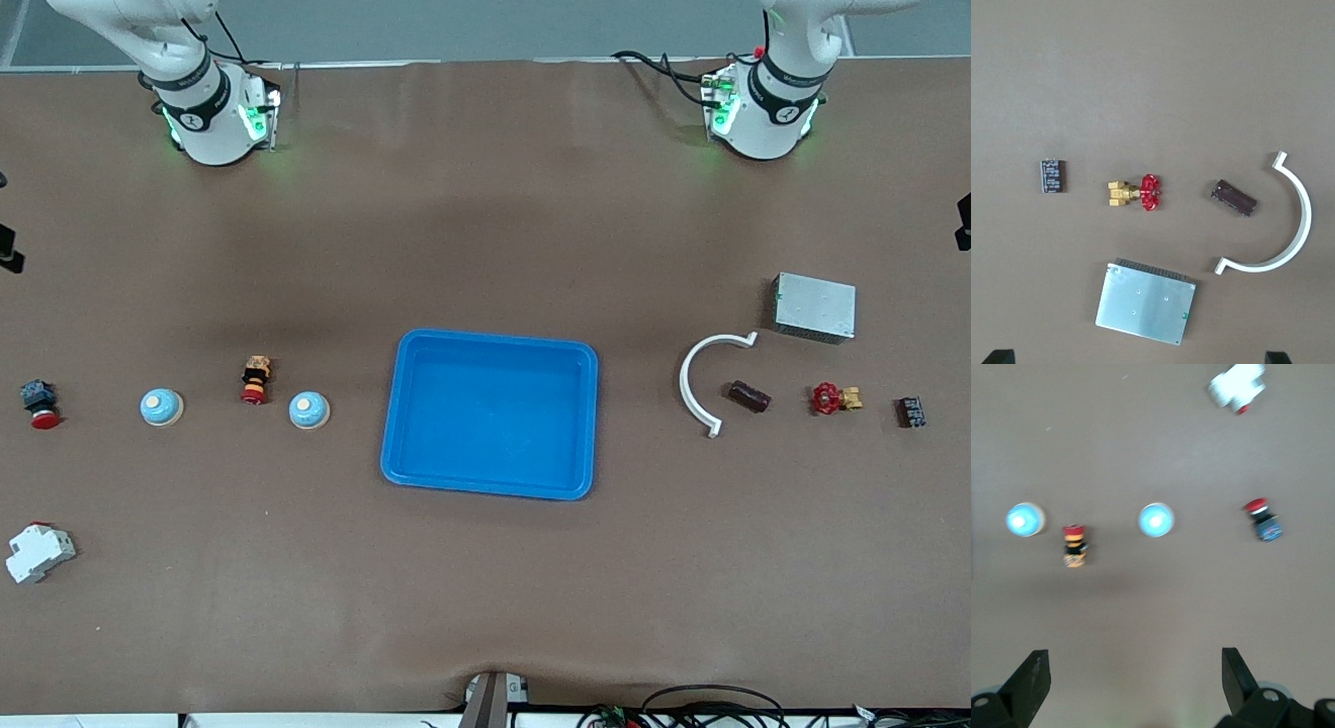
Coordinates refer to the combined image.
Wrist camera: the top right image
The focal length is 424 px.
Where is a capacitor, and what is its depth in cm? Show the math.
Location: (1235, 197)
Endpoints: (1214, 186), (1254, 210)
Span in the image = sqrt((1254 - 1214)^2 + (210 - 186)^2) = 47 px
Actual span ≈ 6.6 cm
Depth = focal length * actual span / span in the image = 424 * 6.6 / 47 = 59.5 cm
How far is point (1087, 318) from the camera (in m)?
0.664
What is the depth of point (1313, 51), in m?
0.586
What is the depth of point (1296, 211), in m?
0.622
